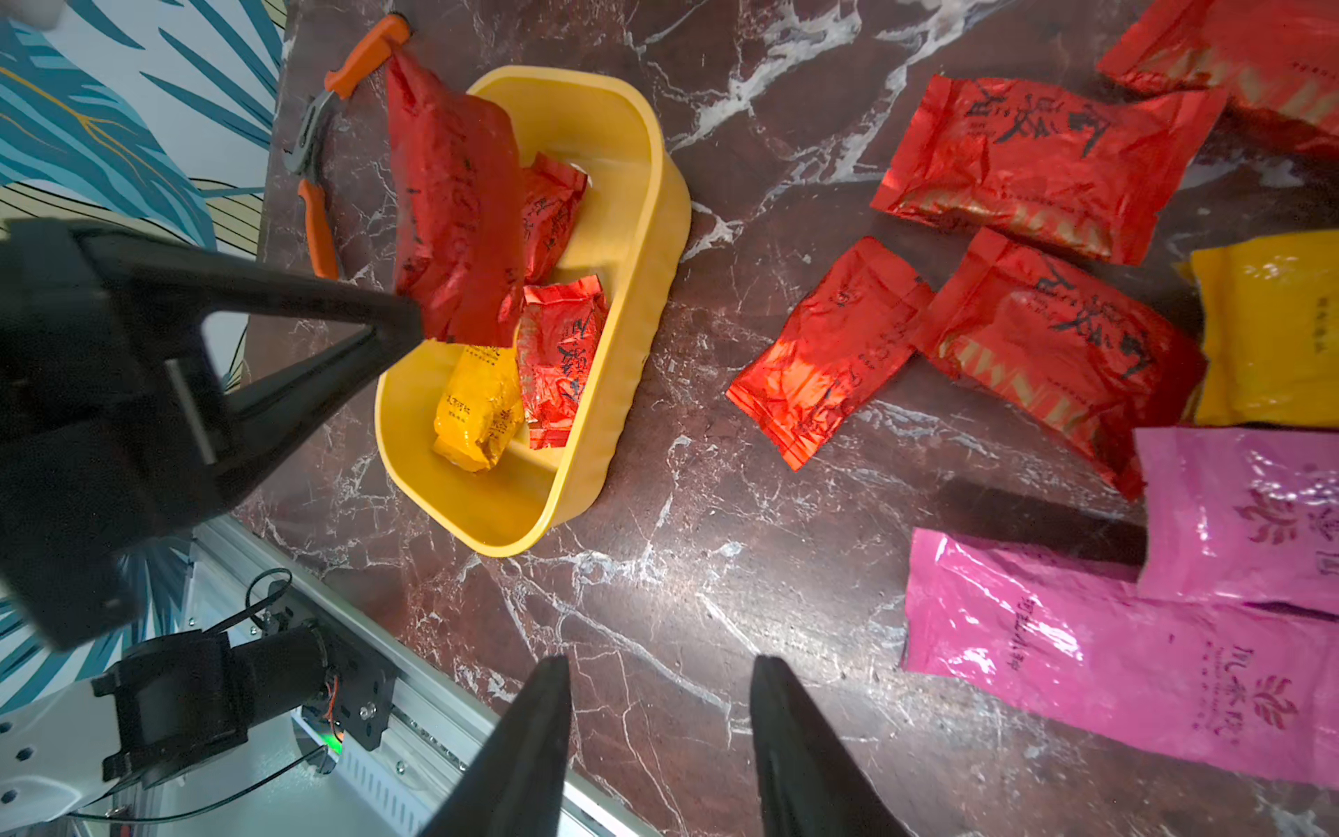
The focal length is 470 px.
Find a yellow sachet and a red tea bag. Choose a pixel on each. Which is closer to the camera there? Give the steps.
Yellow sachet: pixel (481, 411), depth ≈ 30.0 cm
Red tea bag: pixel (1076, 353), depth ≈ 17.8 cm
Compare the depths: 17.8 < 30.0
Closer to the camera: red tea bag
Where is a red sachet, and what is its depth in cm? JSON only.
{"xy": [1020, 158], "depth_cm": 18.2}
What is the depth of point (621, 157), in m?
0.30
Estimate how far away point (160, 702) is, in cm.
32.4
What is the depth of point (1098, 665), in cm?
16.4
